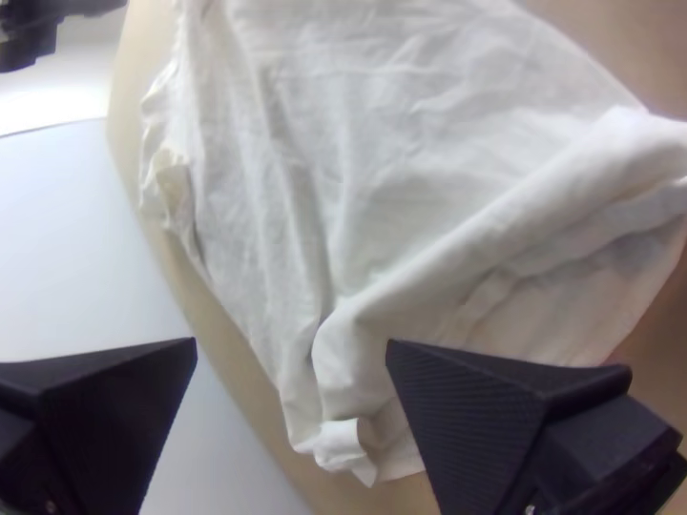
[request] Tell me: the spot at (99, 75) or the spot at (364, 59), which is nearer the camera?
[A] the spot at (99, 75)
[B] the spot at (364, 59)
[reply] [B] the spot at (364, 59)
[request] Relative to the camera, is the shirt at (428, 278) farther off than the spot at (239, 230)?
[A] No
[B] Yes
[reply] [A] No
[request] From the camera, how far is the spot at (159, 475)?
[A] 42.0 centimeters
[B] 20.1 centimeters
[C] 9.7 centimeters
[reply] [A] 42.0 centimeters
[request] What distance is there between the shirt at (428, 278) and the spot at (99, 75)?
[A] 171.0 centimeters
[B] 375.8 centimeters
[reply] [A] 171.0 centimeters
[request] Work out how far the spot at (159, 475) is from the spot at (202, 442).
[A] 17.2 centimeters
[B] 7.1 centimeters
[C] 11.1 centimeters
[D] 4.6 centimeters
[reply] [C] 11.1 centimeters
[request] is the spot at (239, 437) further away than 100 centimeters from cam
[A] No
[B] Yes
[reply] [A] No
